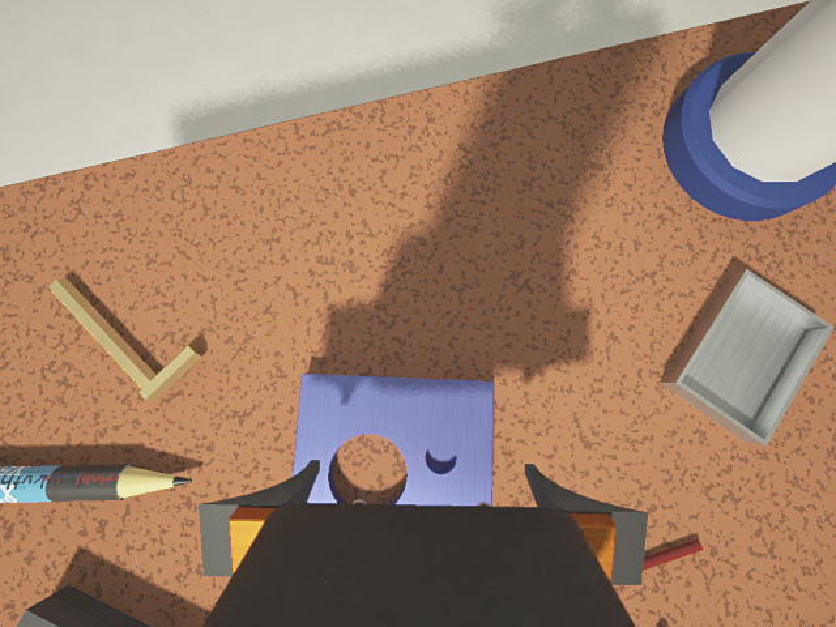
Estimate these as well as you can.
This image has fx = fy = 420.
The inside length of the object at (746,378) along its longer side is 66 mm.
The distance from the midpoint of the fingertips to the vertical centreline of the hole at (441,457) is 10 mm.
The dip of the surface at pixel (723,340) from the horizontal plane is 0 degrees.
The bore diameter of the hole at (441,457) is 15 mm.
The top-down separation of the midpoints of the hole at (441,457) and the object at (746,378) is 162 mm.
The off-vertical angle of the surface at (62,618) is 0 degrees.
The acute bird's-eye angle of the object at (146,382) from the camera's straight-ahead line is 49 degrees.
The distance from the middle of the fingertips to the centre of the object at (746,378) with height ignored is 170 mm.
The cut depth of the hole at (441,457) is 6 mm.
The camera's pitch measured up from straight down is 9 degrees.
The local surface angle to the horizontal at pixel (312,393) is 0 degrees.
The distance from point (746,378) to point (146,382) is 299 mm.
